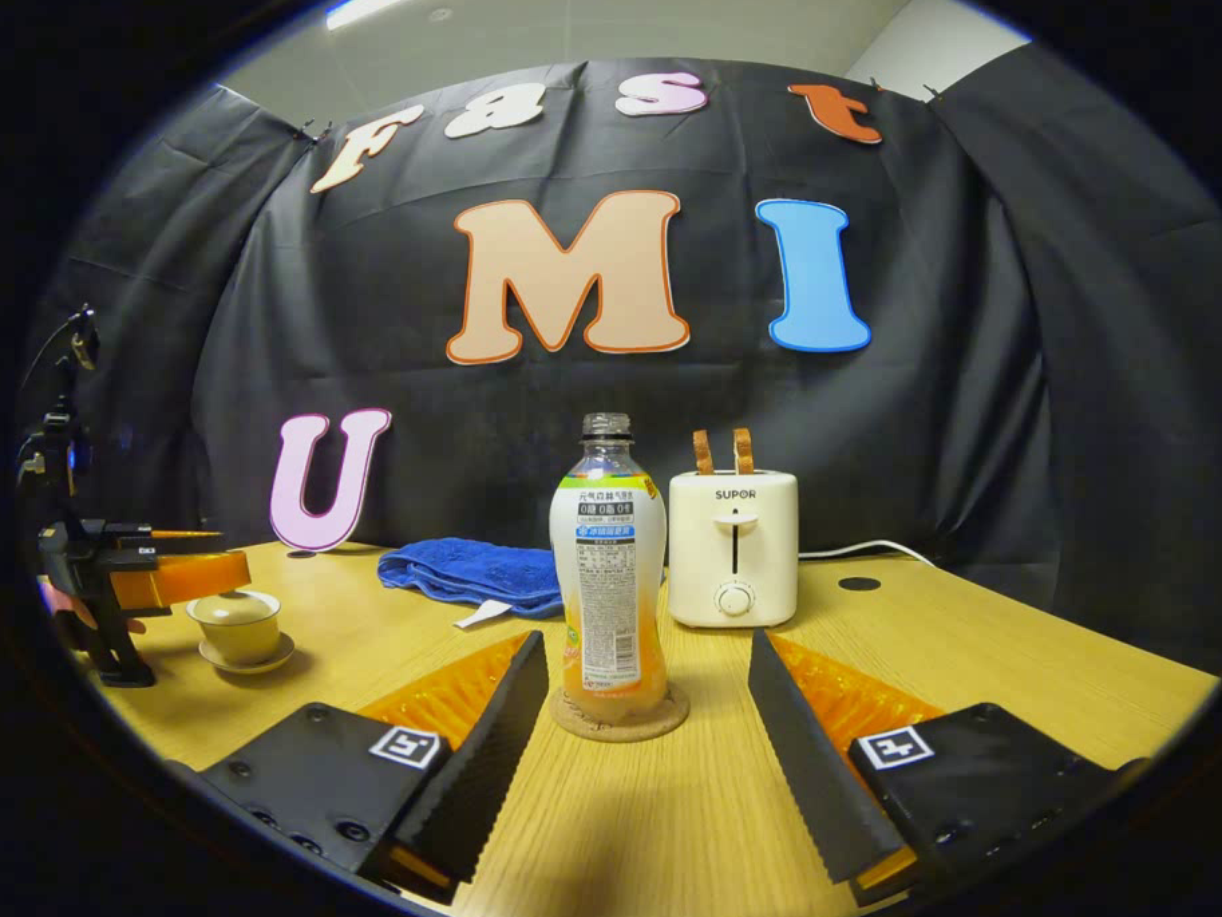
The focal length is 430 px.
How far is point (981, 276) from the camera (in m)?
0.56
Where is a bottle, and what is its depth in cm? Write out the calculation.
Position in the image: (606, 506)
Opposite edges: (557, 568), (662, 567)
Apparent size = √((662 − 557)² + (568 − 567)²) = 105 px
Physical size ≈ 5.8 cm
Distance = focal length × physical size ÷ apparent size = 430 × 5.8 ÷ 105 = 23.8 cm
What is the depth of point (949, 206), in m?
0.55
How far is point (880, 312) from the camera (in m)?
0.61
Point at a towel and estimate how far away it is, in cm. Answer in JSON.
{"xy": [463, 569], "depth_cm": 52.6}
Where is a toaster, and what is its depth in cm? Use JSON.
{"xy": [731, 509], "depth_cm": 40.1}
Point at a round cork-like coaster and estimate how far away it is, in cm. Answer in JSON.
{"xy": [665, 716], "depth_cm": 24.3}
